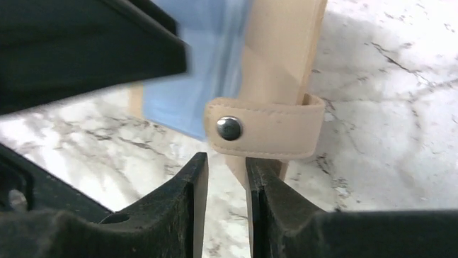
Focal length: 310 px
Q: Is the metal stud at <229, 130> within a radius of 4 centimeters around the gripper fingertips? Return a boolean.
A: True
